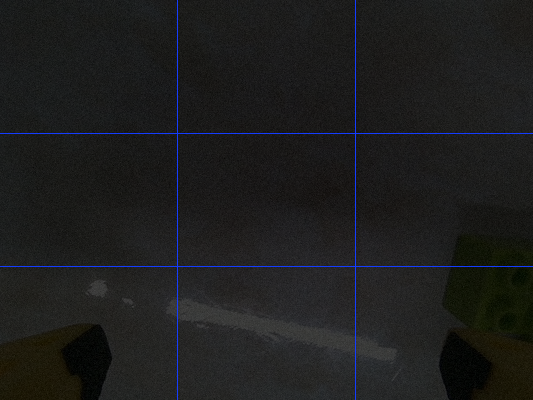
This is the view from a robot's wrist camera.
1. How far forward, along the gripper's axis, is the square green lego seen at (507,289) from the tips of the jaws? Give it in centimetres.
2.7
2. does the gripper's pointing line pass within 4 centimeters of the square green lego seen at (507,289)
no
